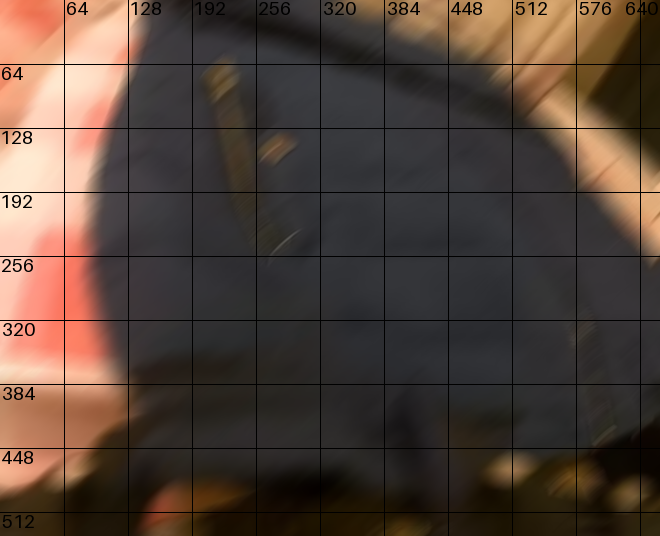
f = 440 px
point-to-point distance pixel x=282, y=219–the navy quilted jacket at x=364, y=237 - 3.7 centimeters.
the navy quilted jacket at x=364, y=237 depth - 18.8 centimeters.
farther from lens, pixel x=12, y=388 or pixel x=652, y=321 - Pixel x=652, y=321.
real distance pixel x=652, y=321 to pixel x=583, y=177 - 24.0 centimeters.
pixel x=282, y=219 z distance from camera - 17.5 centimeters.
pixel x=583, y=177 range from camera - 44.3 centimeters.
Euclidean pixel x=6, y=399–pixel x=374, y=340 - 12.0 centimeters.
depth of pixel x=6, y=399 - 9.8 centimeters.
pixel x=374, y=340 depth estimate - 14.7 centimeters.
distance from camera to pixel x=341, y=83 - 32.1 centimeters.
